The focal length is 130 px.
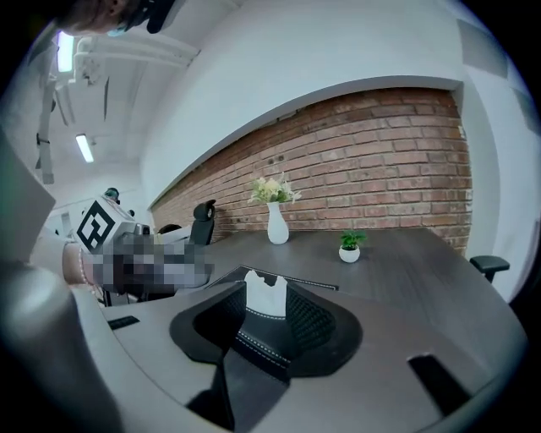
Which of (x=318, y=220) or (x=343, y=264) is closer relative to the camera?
(x=343, y=264)

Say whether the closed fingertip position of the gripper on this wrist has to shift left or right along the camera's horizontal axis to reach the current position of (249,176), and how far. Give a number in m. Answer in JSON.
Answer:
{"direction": "left", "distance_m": 0.120}

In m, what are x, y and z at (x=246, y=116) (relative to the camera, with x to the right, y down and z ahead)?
(-0.125, -0.594, 0.616)

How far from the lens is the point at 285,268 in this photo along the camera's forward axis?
15.62 inches

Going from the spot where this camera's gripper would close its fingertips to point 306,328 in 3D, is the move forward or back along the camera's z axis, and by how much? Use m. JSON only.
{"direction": "back", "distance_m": 0.033}

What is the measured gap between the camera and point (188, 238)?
1254 millimetres

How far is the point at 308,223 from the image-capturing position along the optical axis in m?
0.71

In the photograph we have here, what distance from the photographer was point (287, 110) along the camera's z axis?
546mm

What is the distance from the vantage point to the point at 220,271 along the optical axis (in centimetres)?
43.7

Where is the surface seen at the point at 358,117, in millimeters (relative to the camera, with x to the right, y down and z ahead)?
(439, -488, 442)

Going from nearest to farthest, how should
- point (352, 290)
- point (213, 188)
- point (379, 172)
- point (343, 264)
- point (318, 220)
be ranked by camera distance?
point (352, 290), point (343, 264), point (379, 172), point (318, 220), point (213, 188)

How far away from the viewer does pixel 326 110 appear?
507 mm

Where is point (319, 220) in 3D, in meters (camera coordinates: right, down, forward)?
(0.287, 0.008, 0.674)

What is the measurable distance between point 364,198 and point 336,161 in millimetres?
229

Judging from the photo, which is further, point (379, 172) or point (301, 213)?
point (301, 213)

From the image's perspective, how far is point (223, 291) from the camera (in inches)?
3.28

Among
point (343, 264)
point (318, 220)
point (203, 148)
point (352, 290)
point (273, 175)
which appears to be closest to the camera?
point (352, 290)

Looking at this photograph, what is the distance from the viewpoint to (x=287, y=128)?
64.0 cm

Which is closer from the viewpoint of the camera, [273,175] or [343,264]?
[343,264]

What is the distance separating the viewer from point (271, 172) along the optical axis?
30.05 inches

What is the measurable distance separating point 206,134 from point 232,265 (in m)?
0.96

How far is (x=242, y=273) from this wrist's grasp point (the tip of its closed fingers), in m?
0.15

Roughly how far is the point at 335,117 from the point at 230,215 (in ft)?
3.24

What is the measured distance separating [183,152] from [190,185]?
38.5cm

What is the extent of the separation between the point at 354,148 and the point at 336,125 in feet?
0.49

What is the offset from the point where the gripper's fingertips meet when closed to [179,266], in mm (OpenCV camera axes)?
(-104, 7, 30)

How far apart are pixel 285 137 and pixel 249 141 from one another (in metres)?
0.26
